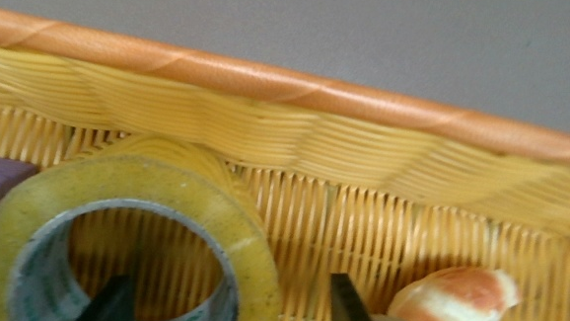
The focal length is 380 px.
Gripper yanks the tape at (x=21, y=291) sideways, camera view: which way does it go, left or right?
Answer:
Right
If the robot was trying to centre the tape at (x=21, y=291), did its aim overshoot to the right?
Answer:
Yes
